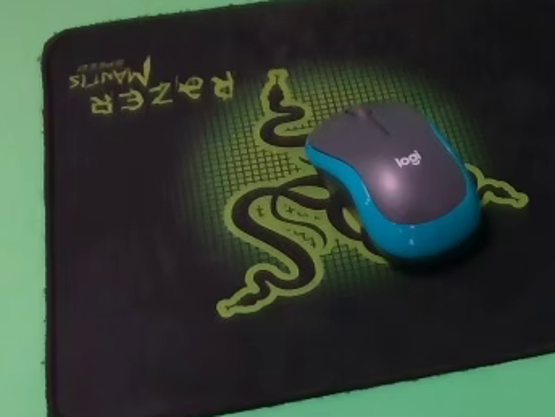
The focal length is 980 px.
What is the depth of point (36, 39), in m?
0.51
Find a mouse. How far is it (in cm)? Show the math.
Pixel: (410, 186)
Edges: (356, 212), (447, 142)
Size in the image = √((447 − 356)² + (212 − 142)²) = 115 px
True size ≈ 5.1 cm
Distance = focal length × true size / size in the image = 980 × 5.1 / 115 = 43.5 cm
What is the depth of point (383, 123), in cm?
43.6
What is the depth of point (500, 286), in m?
0.43
